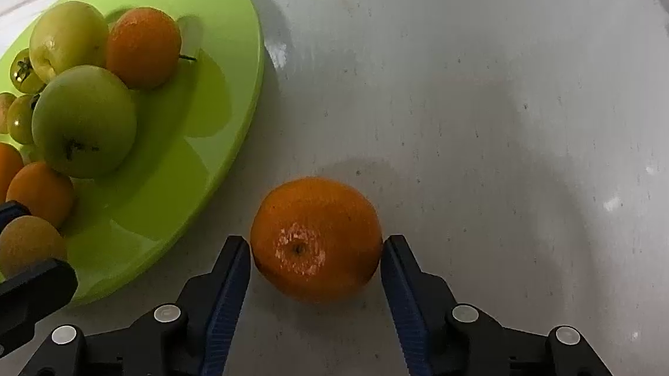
To reach the green plate at (128, 216) from the image centre, should the gripper move towards or away from the image's left edge? Answer in JSON. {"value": "towards"}
With sorted(objs, key=lambda o: -o.x), would the green plate at (128, 216) appear after or before a detection at the image's centre column? Answer in JSON. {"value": "after"}
